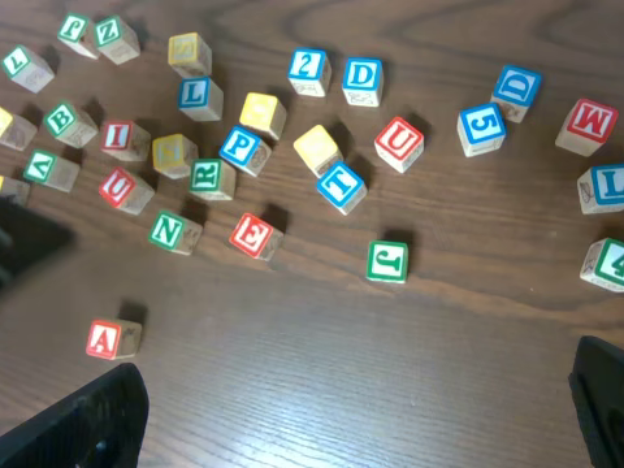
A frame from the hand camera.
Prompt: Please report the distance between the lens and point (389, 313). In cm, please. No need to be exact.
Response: 35

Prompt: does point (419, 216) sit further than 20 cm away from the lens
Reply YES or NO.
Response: YES.

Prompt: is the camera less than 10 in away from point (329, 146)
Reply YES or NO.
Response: NO.

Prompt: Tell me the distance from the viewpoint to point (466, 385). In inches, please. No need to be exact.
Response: 13

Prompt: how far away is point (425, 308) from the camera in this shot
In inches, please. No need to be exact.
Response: 13

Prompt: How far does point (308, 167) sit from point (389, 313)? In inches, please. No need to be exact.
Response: 6

